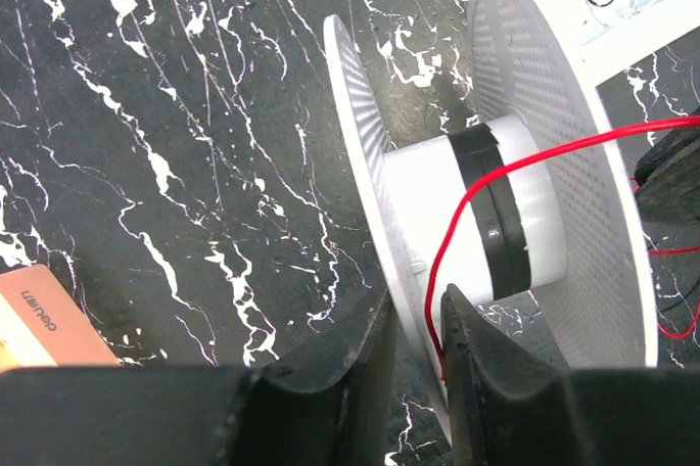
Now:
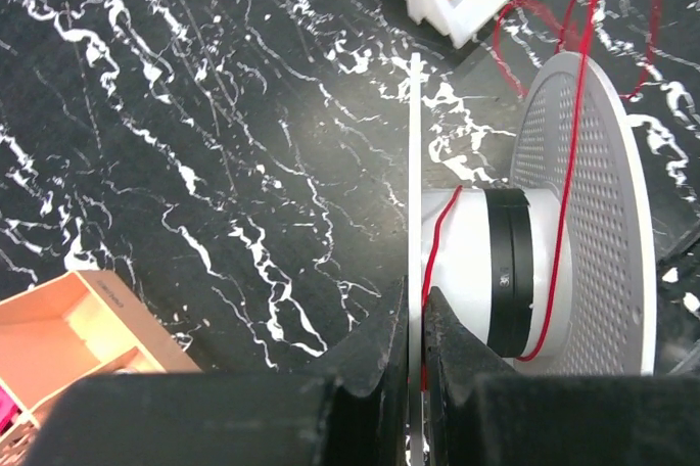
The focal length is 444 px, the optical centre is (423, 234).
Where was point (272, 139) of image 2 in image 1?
[281, 149]
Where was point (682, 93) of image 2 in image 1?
out of view
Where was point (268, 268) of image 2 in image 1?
[249, 310]
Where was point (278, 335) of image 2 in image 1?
hidden
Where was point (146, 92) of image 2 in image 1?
[111, 30]
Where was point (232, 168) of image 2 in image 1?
[221, 173]
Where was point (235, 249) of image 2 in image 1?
[211, 278]
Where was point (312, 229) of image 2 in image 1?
[312, 277]
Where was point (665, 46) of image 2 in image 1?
out of view
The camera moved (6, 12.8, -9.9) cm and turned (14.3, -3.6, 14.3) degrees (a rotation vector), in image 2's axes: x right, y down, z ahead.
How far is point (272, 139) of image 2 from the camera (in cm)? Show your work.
Same point in image 1: (281, 149)
Lens distortion: small
With the camera's turn undone = (281, 149) rotated by (-14.3, 3.6, -14.3) degrees = (309, 294)
Shift in y = 294 - 139 = 155 px
Pixels from centre = 294 - 234 = 60 px
Depth = (focal length · move down - pixels from centre · move ahead) / shift = (444 · 12.8 - 60 · (-9.9)) / 155 = (5683.2 - (-594)) / 155 = 6277.2 / 155 = 40.5 cm
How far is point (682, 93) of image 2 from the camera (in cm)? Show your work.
Same point in image 1: out of view, so can't triangulate
Estimated depth ≈ 40.0 cm
